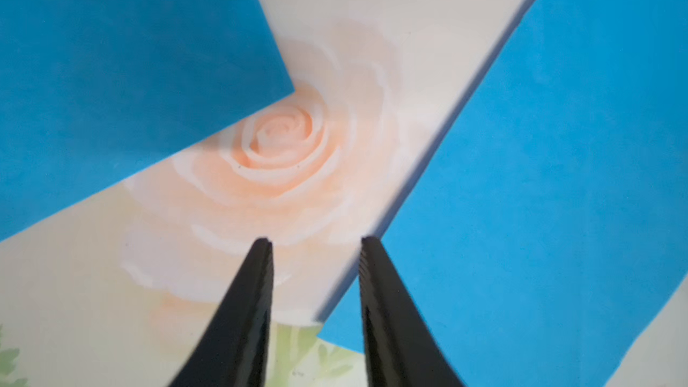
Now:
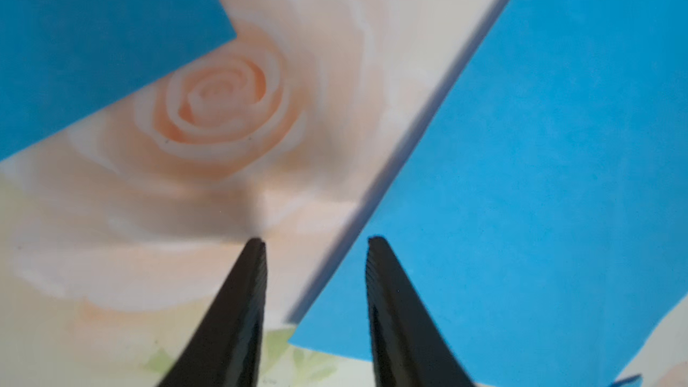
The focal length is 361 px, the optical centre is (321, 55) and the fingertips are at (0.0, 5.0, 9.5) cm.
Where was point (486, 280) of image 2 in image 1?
[478, 292]
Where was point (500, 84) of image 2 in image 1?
[486, 128]
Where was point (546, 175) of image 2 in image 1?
[525, 203]
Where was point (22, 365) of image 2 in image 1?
[113, 344]
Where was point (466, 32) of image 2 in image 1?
[459, 89]
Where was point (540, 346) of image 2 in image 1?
[526, 358]
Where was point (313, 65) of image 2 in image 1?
[347, 112]
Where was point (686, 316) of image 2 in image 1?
[657, 340]
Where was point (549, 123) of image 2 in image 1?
[526, 160]
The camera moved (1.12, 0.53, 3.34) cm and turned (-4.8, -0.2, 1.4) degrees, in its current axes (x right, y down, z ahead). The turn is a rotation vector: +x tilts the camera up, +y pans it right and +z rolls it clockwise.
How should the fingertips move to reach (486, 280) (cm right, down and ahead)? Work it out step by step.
Same point in image 1: (478, 292)
Lens distortion: small, but non-square pixels can throw off triangulation
Estimated depth: about 13.1 cm
Right of the camera: about 6.0 cm
Down from the camera: about 7.7 cm
Offset = (right, down, depth) - fingertips = (6.0, 7.7, 13.1) - (0.0, 5.0, 9.5) = (6.0, 2.7, 3.6) cm
Between the fingers? no
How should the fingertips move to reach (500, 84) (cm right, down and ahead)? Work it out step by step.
Same point in image 1: (486, 128)
Lens distortion: small
Corrected for the turn = (486, 128) rotated by (4.8, 0.2, -1.4) degrees = (487, 93)
Shift in x = 487 - 500 = -13 px
Pixels from centre = 487 - 321 = 166 px
Depth = (focal length * move right - pixels from centre * move ahead) / shift = (361 * 1.12 - 166 * 3.34) / (-13) = (404.32 - 554.44) / (-13) = -150.12 / (-13) = 11.5 cm
Right of the camera = (x - centre x) * depth / focal length = (500 - 321) * 11.5 / 361 = 5.7 cm
Down from the camera = (y - centre y) * depth / focal length = (84 - 55) * 11.5 / 361 = 0.9 cm
Offset = (right, down, depth) - fingertips = (5.7, 0.9, 11.5) - (0.0, 5.0, 9.5) = (5.7, -4.1, 2.0) cm
Between the fingers? no
